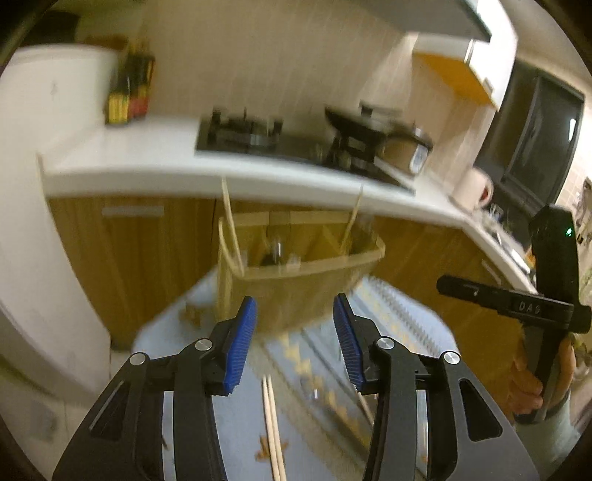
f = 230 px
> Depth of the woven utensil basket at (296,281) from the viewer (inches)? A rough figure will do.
about 8 in
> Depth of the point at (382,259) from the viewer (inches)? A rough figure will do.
about 32 in
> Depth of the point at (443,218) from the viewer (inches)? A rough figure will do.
about 30 in
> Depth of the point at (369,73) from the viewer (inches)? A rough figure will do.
about 33 in
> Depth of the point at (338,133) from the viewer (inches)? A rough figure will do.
about 30 in
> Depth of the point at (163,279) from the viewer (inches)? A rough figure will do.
about 20 in
